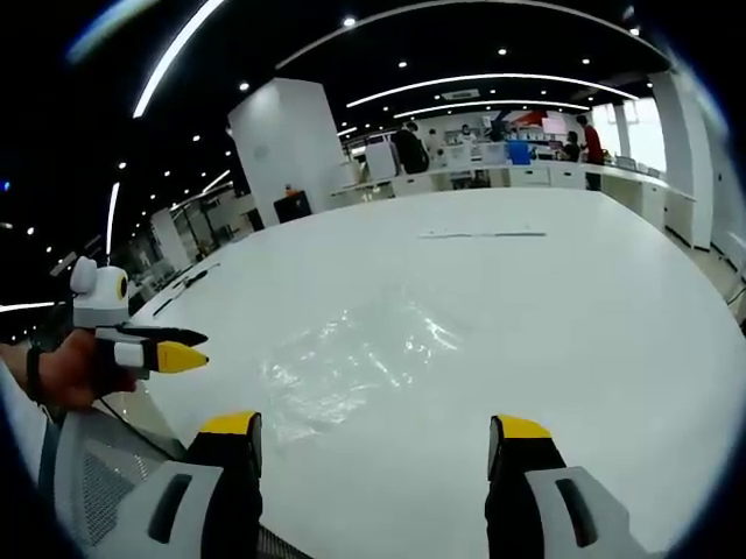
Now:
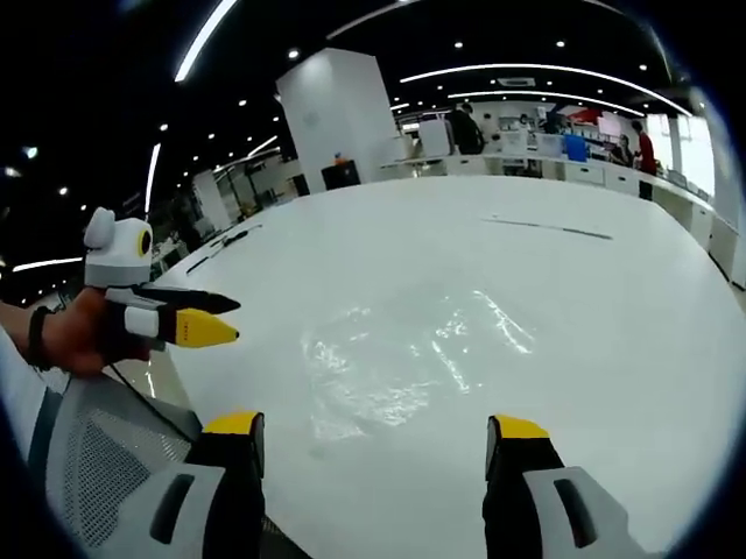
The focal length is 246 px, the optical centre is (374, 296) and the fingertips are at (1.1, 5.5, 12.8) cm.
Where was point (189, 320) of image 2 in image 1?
[168, 351]
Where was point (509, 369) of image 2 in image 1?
[441, 367]
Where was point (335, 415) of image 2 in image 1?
[291, 421]
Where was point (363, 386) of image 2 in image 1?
[312, 396]
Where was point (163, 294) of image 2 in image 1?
[142, 331]
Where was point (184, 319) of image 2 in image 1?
[164, 350]
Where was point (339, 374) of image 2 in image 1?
[292, 388]
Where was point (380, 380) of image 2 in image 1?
[326, 388]
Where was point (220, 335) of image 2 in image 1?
[193, 361]
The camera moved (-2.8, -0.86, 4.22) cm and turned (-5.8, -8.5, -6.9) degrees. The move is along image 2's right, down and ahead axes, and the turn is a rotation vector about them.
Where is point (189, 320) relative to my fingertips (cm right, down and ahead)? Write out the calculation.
Match in image 1: (168, 351)
Lens distortion: too large to triangulate
Depth ≈ 13.5 cm
Right of the camera ≈ -12.9 cm
Down from the camera ≈ 1.7 cm
From the fingertips = (right, down, depth) − fingertips = (-12.9, 1.7, 13.5) − (1.1, 5.5, 12.8) = (-14.0, -3.8, 0.7) cm
Between the fingers? no
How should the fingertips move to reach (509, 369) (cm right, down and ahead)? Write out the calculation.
Match in image 1: (441, 367)
Lens distortion: too large to triangulate
Depth ≈ 18.3 cm
Right of the camera ≈ 11.7 cm
Down from the camera ≈ 6.4 cm
From the fingertips = (right, down, depth) − fingertips = (11.7, 6.4, 18.3) − (1.1, 5.5, 12.8) = (10.6, 0.9, 5.5) cm
Between the fingers? no
